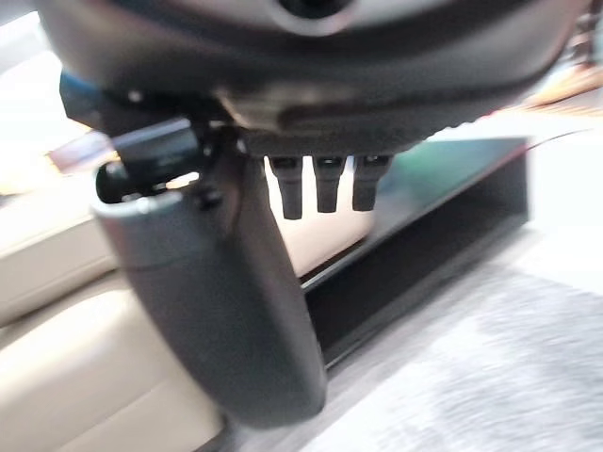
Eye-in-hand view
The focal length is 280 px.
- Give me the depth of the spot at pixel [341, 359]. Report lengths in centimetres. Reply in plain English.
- 54 cm or so.
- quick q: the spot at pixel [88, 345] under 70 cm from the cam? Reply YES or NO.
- YES
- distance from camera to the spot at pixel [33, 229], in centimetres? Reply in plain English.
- I'd estimate 37 cm.
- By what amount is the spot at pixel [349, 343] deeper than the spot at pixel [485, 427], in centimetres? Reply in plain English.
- Estimated 19 cm.
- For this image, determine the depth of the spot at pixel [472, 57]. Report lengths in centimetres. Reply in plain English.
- Approximately 5 cm.
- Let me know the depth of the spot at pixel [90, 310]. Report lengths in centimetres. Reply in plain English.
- Estimated at 39 cm.
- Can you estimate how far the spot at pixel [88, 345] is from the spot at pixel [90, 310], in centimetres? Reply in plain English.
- Around 5 cm, point to point.
